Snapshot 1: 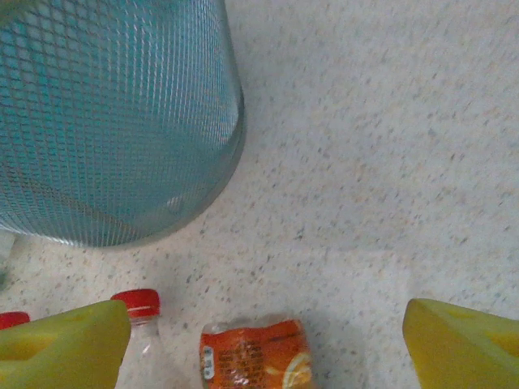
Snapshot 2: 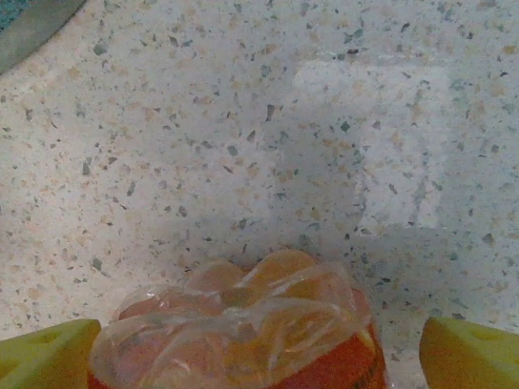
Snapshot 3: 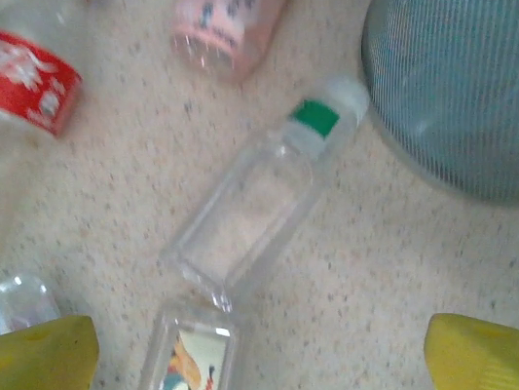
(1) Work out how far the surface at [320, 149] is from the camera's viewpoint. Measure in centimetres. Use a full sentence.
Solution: In camera coordinates, the surface at [320, 149] has a depth of 22.9 cm.
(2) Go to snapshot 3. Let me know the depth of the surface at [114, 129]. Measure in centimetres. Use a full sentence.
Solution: Along the camera's viewing axis, the surface at [114, 129] is 27.9 cm out.
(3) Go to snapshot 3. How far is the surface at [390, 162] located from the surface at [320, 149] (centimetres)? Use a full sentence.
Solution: The distance separating the surface at [390, 162] and the surface at [320, 149] is roughly 7.6 cm.
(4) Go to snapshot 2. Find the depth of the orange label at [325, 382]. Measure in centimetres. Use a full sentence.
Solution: In camera coordinates, the orange label at [325, 382] has a depth of 7.0 cm.
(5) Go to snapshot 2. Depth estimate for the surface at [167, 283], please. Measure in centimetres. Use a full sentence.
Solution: Relative to the camera, the surface at [167, 283] sits at a depth of 11.9 cm.
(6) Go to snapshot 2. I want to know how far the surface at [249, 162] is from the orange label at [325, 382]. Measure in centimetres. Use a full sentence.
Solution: Going straight from the surface at [249, 162] to the orange label at [325, 382] covers 6.3 cm.
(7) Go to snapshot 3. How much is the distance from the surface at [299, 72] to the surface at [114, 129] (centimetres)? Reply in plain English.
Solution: Straight-line distance, the surface at [299, 72] to the surface at [114, 129]: 14.4 cm.
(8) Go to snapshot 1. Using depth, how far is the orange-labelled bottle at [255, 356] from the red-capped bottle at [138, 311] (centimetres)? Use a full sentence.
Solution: The vector from the orange-labelled bottle at [255, 356] to the red-capped bottle at [138, 311] has a length of 8.0 cm.
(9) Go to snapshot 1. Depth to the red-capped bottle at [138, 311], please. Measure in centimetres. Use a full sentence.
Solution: The camera is separated from the red-capped bottle at [138, 311] by 18.9 cm.
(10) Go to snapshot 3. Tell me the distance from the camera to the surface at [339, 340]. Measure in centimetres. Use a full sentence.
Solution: The surface at [339, 340] appears at a camera distance of 25.6 cm.
